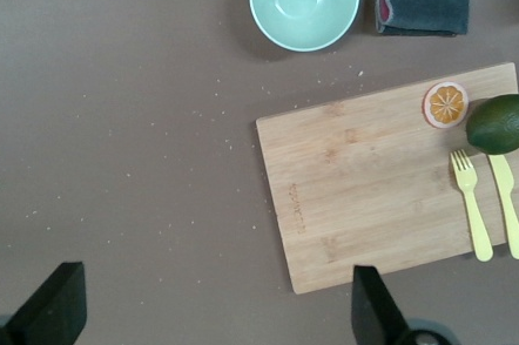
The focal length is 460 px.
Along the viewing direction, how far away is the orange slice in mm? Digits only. 557
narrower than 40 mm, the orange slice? no
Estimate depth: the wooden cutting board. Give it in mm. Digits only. 573
